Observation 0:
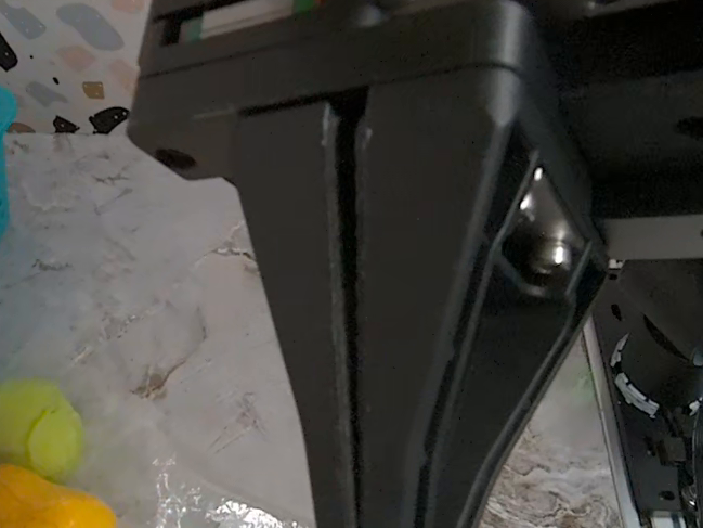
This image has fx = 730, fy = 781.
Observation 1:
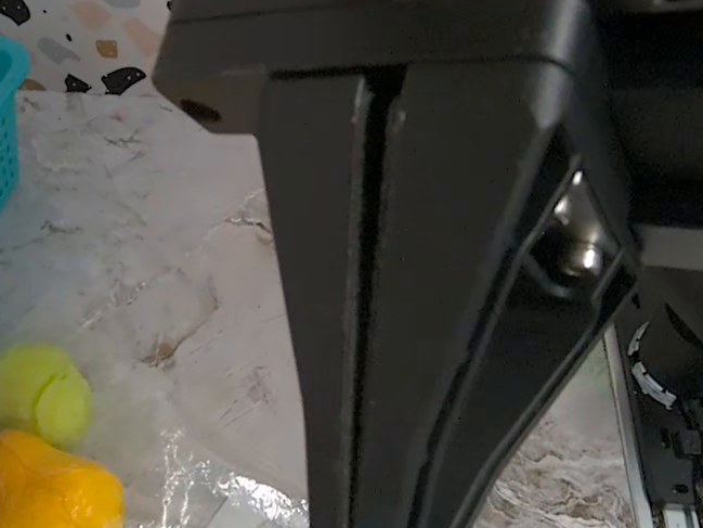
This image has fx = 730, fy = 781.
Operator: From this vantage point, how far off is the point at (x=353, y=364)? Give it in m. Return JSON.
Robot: {"value_m": 0.103}
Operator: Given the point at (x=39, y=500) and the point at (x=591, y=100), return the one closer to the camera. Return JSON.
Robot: {"value": "point at (x=591, y=100)"}
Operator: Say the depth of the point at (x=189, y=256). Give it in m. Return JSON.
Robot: {"value_m": 0.587}
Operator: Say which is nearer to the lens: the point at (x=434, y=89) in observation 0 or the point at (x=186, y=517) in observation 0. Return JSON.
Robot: {"value": "point at (x=434, y=89) in observation 0"}
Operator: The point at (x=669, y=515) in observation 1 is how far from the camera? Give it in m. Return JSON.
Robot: {"value_m": 0.469}
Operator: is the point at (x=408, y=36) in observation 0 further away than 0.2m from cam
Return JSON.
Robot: {"value": false}
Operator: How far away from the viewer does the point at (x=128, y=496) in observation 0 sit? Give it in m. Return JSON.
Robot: {"value_m": 0.481}
